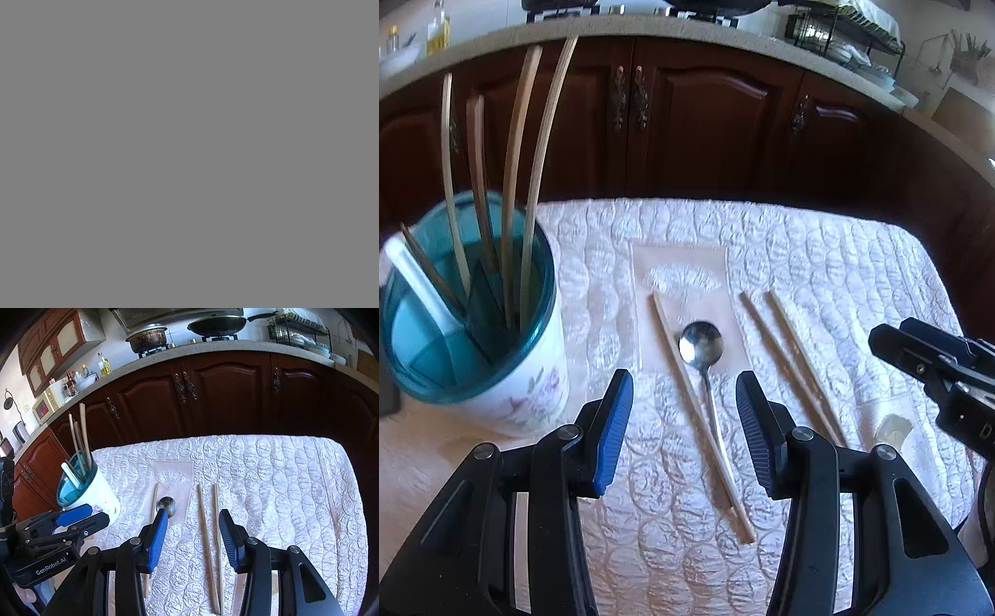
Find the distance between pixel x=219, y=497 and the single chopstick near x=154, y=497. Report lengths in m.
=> Straight line: 0.129 m.
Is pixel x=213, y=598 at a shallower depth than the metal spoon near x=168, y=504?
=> yes
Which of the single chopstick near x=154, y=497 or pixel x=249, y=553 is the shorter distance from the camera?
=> Pixel x=249, y=553 is closer.
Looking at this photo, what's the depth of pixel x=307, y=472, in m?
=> 0.227 m from the camera.
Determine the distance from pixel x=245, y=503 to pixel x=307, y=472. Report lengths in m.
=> Just about 0.150 m.
